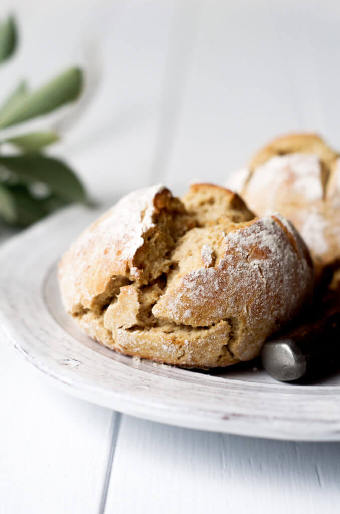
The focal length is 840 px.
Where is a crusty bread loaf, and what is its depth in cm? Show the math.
Pixel: (186, 276)
Edges: (59, 278), (312, 276)
Apparent size = √((312 − 59)² + (278 − 276)²) = 253 px
Actual size ≈ 10.1 cm
Depth = focal length × actual size ÷ apparent size = 840 × 10.1 ÷ 253 = 33.5 cm
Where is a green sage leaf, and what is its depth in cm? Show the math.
Pixel: (33, 141)
Edges: (5, 142), (58, 137)
Apparent size = √((58 − 5)² + (142 − 137)²) = 53 px
Actual size ≈ 3.0 cm
Depth = focal length × actual size ÷ apparent size = 840 × 3.0 ÷ 53 = 47.5 cm
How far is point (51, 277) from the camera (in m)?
0.41
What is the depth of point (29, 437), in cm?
32.3
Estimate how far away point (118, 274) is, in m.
0.33
